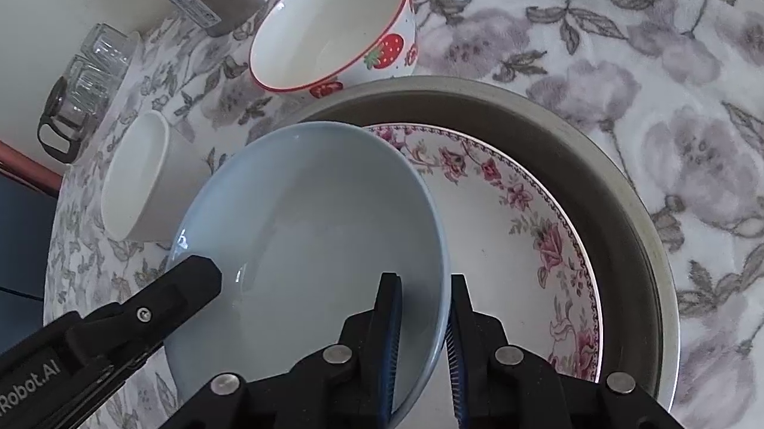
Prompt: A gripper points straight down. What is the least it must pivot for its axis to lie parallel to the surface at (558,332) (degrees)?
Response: about 45°

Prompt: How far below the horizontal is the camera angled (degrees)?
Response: about 61°

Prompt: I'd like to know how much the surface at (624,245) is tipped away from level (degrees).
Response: about 18°

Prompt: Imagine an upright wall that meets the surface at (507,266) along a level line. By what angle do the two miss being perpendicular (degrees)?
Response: about 29°

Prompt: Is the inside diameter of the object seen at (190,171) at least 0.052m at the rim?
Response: yes

